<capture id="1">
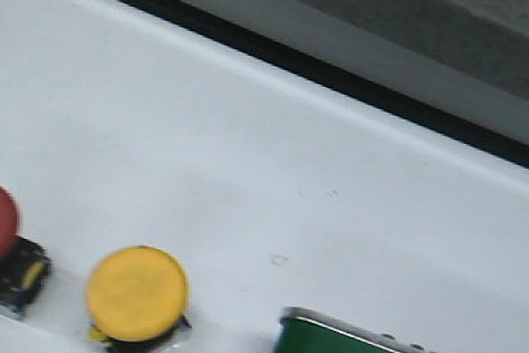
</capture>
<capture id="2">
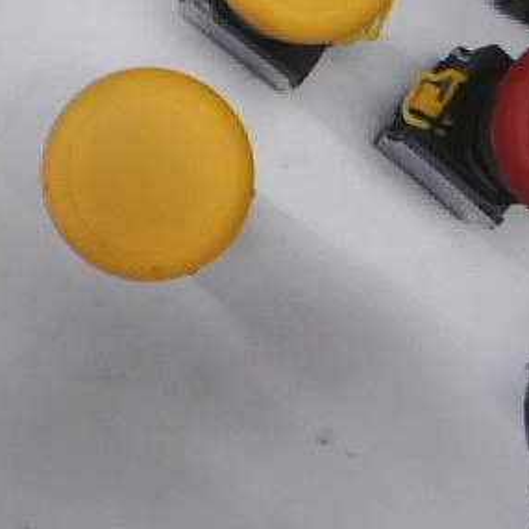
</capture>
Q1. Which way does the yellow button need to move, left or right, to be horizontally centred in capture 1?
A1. right

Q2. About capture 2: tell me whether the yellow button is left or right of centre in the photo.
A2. left

